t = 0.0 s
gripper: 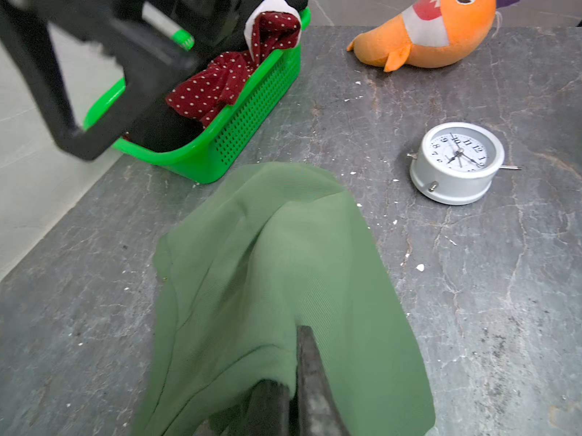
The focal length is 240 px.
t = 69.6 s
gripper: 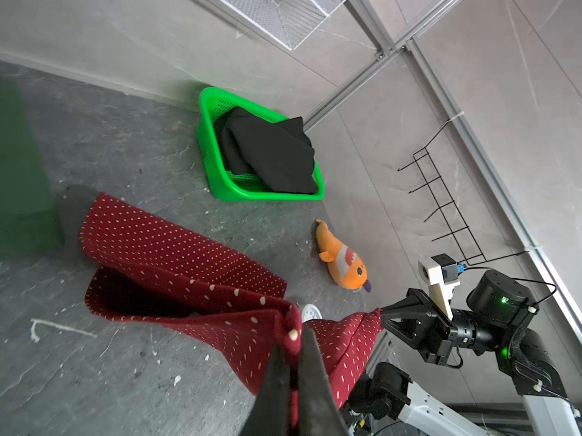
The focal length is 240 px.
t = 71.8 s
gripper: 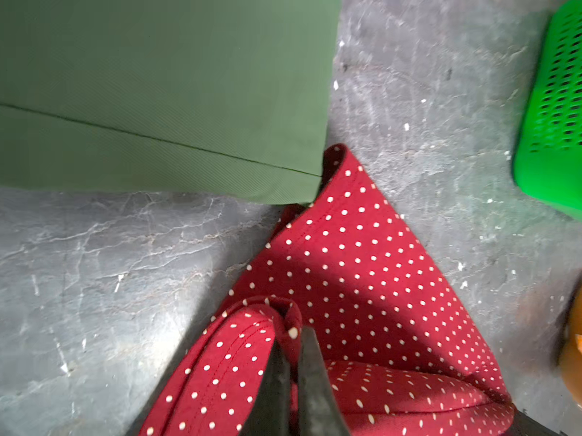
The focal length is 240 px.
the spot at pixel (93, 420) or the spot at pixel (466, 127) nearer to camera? The spot at pixel (93, 420)
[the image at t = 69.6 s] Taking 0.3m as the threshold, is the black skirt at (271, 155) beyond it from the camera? Yep
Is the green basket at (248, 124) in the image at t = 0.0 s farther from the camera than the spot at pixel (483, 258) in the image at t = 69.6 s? Nope
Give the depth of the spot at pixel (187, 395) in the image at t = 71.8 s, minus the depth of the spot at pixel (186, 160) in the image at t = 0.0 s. -0.184m
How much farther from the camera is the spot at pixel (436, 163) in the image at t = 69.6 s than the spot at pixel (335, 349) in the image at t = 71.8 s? 0.545m
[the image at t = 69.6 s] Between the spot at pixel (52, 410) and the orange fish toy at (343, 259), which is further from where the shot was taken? The orange fish toy at (343, 259)
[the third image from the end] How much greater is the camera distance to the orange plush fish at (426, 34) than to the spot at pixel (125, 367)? 0.064m
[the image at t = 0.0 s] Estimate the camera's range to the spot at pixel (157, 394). 0.252m
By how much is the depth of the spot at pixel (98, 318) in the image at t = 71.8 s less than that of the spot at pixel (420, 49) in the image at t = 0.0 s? 0.243m
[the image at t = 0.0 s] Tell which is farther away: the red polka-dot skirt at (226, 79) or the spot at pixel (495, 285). The red polka-dot skirt at (226, 79)
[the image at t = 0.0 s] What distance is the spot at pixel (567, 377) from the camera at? 0.198m
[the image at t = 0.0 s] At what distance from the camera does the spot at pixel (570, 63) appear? 0.349m
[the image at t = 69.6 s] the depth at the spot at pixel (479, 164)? 0.646m
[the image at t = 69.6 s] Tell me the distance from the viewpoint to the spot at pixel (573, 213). 0.564m
